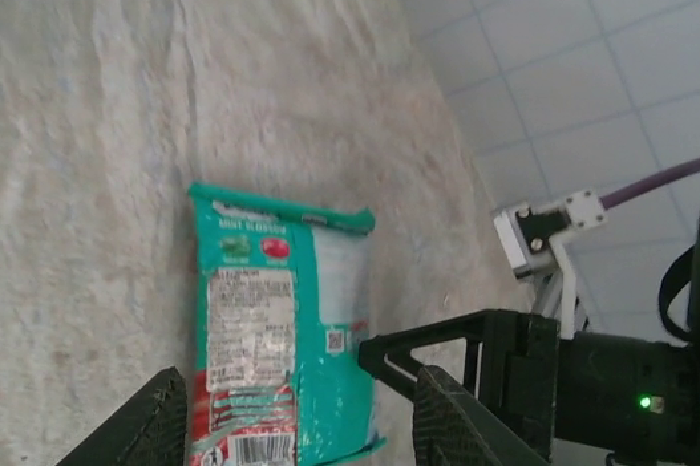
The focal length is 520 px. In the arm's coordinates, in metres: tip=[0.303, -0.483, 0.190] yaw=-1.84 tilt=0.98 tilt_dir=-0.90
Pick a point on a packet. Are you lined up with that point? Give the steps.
Packet: at (275, 347)
Going straight down, the gripper lands at: (36, 373)
Offset right in the picture ~ 0.105 m
Offset up in the picture ~ 0.011 m
Picture right, in the arm's axes = (cos(yaw), sin(yaw)) = (cos(-1.84), sin(-1.84)) = (-0.266, -0.964)
Picture up, in the arm's axes = (-sin(yaw), cos(yaw)) = (0.964, -0.266)
Move = offset right * picture right + offset up * picture up = 0.105 * (-0.266, -0.964) + 0.011 * (0.964, -0.266) = (-0.017, -0.104) m
Target = tip + move = (0.303, -0.483) + (-0.017, -0.104) = (0.286, -0.587) m
Distance to move = sqrt((-0.017)**2 + (-0.104)**2) = 0.105 m
Lined up (within 0.02 m)? 0.105 >= 0.02, so no
